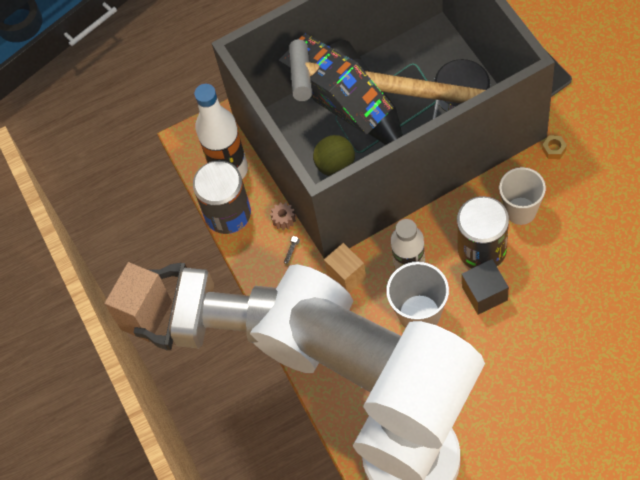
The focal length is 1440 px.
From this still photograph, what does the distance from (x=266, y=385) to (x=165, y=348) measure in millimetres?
1056

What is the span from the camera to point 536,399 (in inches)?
81.53

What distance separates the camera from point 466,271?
6.925 feet

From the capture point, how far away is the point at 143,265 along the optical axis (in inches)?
126.33

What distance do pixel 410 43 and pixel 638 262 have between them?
1.706 feet

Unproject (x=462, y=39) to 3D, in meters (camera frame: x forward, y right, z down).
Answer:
(2.337, 0.231, -0.325)

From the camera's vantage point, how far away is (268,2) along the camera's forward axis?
11.409 ft

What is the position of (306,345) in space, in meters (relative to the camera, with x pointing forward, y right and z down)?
(1.914, -0.018, 0.140)

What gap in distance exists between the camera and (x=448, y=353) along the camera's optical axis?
1.679 meters

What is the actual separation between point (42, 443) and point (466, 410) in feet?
4.191

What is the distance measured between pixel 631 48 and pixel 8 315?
5.099 ft

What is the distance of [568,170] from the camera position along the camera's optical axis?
2222mm

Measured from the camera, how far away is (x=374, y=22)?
89.78 inches

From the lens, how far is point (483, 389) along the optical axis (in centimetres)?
208.5

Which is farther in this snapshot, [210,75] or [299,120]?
[210,75]

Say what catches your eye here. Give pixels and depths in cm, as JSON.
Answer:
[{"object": "hammer", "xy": [381, 81], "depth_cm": 209.5}, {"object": "block", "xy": [345, 268], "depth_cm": 212.6}]

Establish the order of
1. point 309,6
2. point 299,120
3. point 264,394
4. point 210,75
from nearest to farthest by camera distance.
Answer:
point 309,6 < point 299,120 < point 264,394 < point 210,75

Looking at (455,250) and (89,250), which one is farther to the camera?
(89,250)
